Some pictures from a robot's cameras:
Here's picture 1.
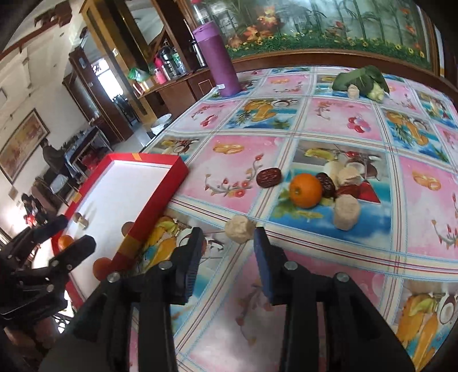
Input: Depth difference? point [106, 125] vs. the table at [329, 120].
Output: Approximately 277.6 cm
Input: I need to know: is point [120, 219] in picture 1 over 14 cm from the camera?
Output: Yes
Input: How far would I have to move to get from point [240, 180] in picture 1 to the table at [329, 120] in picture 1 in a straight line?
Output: Approximately 17.3 cm
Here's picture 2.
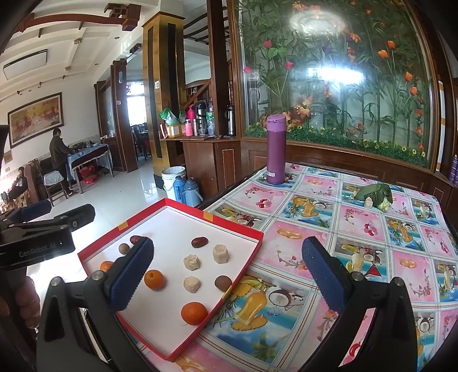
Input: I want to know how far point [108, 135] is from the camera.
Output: Approximately 352.3 cm
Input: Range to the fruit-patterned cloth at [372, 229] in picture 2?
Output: Approximately 30.1 cm
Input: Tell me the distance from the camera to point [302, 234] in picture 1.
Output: Approximately 13.9 cm
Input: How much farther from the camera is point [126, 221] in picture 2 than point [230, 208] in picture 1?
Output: 14.4 cm
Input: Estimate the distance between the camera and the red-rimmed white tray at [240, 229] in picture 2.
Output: Approximately 32.9 cm
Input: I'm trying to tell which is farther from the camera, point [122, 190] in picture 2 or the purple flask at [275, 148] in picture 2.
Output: Point [122, 190] in picture 2
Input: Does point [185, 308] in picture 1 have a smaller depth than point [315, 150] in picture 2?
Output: Yes
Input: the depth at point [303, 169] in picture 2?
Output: Approximately 63.3 cm
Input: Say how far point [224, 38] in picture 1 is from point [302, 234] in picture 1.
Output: Approximately 150.2 cm
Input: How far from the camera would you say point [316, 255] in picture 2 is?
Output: Approximately 8.6 cm
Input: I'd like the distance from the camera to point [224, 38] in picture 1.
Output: Approximately 101.0 cm
